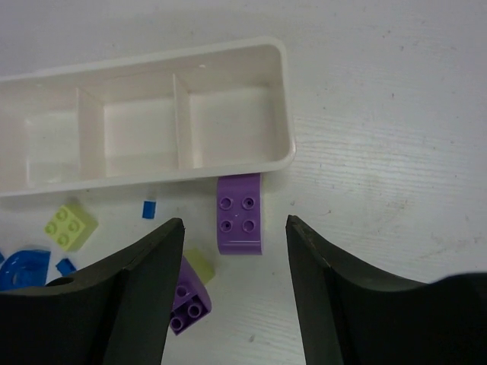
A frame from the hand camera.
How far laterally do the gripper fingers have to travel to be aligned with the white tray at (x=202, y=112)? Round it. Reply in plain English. For the fingers to line up with the white tray, the hand should shift 3 centimetres to the left.
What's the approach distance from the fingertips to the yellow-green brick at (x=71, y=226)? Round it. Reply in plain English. For the fingertips to be even with the yellow-green brick at (x=71, y=226), the arm must advance 6 centimetres.
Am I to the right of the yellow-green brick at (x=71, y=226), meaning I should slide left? yes
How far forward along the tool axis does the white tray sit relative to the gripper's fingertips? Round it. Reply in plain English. Looking down the gripper's axis, the fingertips are behind the white tray by 15 centimetres.
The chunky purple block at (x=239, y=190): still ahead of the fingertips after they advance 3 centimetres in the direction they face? yes
